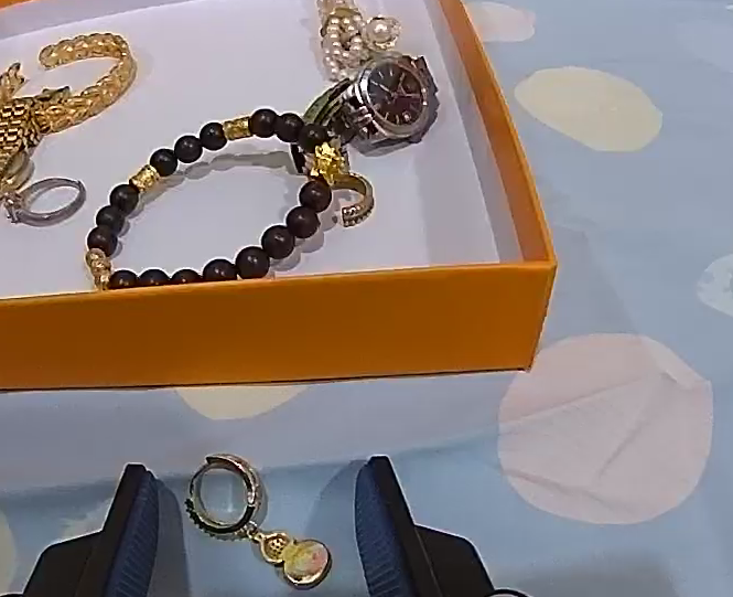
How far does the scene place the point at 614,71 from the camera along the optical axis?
219mm

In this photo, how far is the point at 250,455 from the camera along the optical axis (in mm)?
131

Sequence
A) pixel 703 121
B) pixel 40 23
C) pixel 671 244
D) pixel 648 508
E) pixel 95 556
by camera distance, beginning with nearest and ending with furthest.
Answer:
pixel 95 556, pixel 648 508, pixel 671 244, pixel 703 121, pixel 40 23

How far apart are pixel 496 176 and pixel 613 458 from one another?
7.3 cm

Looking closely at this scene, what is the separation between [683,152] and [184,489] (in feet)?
0.548

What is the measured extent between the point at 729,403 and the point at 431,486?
6.9cm

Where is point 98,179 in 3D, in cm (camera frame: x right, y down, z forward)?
(-8.1, -3.7, 19.5)

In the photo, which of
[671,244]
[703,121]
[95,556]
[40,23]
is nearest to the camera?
[95,556]

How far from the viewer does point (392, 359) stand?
0.449 feet

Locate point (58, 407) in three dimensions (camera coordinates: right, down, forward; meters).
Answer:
(-0.068, 0.024, 0.140)

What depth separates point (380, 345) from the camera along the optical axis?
13.4 centimetres

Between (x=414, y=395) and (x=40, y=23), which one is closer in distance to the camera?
(x=414, y=395)

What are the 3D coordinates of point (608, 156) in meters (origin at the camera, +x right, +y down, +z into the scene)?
(0.072, -0.041, 0.188)

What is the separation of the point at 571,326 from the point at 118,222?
0.118m

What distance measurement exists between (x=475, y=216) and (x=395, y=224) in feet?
0.068

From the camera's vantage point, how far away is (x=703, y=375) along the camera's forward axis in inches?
5.43

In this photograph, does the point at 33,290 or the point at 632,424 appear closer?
the point at 632,424

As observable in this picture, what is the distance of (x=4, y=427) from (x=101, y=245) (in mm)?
55

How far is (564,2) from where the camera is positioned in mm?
255

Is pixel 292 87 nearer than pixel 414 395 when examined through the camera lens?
No

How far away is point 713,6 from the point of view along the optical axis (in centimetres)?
25.7

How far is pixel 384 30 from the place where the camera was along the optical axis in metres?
0.216

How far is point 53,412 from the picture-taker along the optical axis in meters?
0.140
